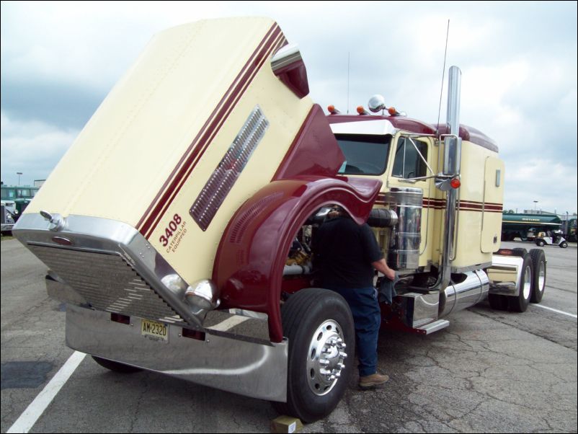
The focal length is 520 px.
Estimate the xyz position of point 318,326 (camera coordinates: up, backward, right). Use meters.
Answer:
(-0.81, -3.80, 0.22)

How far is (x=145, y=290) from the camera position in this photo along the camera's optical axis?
127 inches

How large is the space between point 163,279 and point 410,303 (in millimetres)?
3256

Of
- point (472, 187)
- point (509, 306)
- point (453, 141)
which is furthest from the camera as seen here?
point (509, 306)

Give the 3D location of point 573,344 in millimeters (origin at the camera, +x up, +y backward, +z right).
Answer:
(-1629, -6574, 3621)

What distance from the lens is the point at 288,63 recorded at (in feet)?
12.8

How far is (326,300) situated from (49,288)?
210cm

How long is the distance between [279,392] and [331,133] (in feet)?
7.55

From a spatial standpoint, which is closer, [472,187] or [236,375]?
[236,375]

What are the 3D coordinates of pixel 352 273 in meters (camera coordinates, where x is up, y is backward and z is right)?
(-0.50, -4.52, 0.56)

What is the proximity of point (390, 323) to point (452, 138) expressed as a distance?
7.02 ft

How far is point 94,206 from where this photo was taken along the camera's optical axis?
10.0ft

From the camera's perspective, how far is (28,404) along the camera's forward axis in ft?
13.1

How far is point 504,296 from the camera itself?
8.54 metres

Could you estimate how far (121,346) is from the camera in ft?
12.8

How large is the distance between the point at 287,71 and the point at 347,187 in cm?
102

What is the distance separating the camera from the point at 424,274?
6.71 metres

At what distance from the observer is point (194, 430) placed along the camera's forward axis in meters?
3.68

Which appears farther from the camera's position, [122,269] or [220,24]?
[220,24]

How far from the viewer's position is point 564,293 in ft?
37.0

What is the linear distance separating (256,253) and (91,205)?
105 centimetres

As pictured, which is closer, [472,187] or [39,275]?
[39,275]

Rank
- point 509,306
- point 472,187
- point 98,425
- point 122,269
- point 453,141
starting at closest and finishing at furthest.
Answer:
point 122,269, point 98,425, point 453,141, point 472,187, point 509,306
